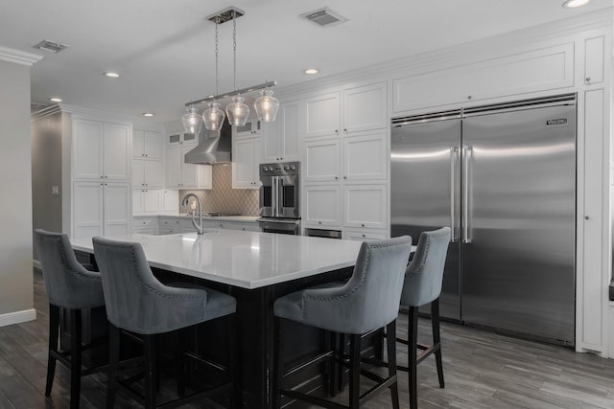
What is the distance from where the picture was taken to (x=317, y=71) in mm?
4367

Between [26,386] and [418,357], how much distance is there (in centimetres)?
239

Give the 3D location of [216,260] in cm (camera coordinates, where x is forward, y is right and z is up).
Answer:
(220, -47, -29)

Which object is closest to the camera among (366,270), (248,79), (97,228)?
(366,270)

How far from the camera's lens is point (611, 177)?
316 cm

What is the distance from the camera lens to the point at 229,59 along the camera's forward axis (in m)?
3.99

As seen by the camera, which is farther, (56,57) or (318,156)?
(318,156)

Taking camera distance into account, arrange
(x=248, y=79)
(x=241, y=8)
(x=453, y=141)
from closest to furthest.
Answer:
(x=241, y=8)
(x=453, y=141)
(x=248, y=79)

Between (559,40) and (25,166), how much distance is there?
15.4ft

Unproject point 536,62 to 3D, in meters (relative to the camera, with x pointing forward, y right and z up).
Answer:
(3.31, 1.81, 1.12)

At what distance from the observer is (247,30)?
10.8 ft

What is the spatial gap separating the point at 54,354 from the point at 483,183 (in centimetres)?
334

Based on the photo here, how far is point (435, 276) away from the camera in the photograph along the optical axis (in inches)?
94.5

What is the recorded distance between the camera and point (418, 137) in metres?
3.96

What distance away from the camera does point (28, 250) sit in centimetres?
401

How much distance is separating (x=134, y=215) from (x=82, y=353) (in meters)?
4.34

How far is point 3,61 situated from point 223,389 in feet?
11.9

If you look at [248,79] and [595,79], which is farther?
[248,79]

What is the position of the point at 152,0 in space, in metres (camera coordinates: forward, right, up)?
(2.79, -1.03, 1.35)

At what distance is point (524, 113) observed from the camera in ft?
11.1

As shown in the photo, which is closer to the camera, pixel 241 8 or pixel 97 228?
pixel 241 8

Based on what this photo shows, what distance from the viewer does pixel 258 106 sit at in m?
3.08

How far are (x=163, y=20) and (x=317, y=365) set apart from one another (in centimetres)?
263
